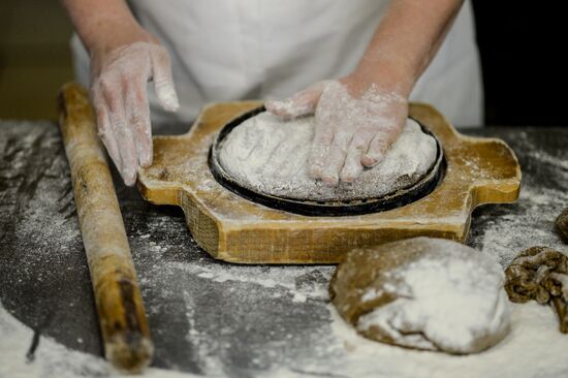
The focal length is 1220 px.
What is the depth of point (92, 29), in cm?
159.7
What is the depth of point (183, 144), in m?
1.497
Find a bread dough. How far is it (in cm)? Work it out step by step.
Location: (289, 155)
Opposite edges: (219, 155), (430, 167)
Apparent span = sqrt((430 - 219)^2 + (167 - 155)^2) = 211 px
Physical span ≈ 24.3 cm
Distance from the camera = focal length * physical span / apparent span = 1220 * 24.3 / 211 = 140.5 cm
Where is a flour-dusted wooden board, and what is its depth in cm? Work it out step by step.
Location: (320, 234)
Opposite edges: (150, 200), (518, 191)
Apparent span = sqrt((518 - 150)^2 + (200 - 191)^2) = 368 px
Physical span ≈ 41.1 cm
Distance from the camera = focal length * physical span / apparent span = 1220 * 41.1 / 368 = 136.3 cm
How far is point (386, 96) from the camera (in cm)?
146.6
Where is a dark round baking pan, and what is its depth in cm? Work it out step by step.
Location: (325, 206)
Opposite edges: (212, 172), (429, 193)
Apparent span = sqrt((429 - 212)^2 + (193 - 172)^2) = 218 px
Physical span ≈ 24.1 cm
Distance from the camera = focal length * physical span / apparent span = 1220 * 24.1 / 218 = 134.9 cm
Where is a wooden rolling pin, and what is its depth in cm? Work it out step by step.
Location: (104, 235)
Opposite edges: (69, 83), (135, 372)
Apparent span = sqrt((135 - 69)^2 + (372 - 83)^2) = 296 px
Physical span ≈ 31.3 cm
Distance from the camera = focal length * physical span / apparent span = 1220 * 31.3 / 296 = 129.0 cm
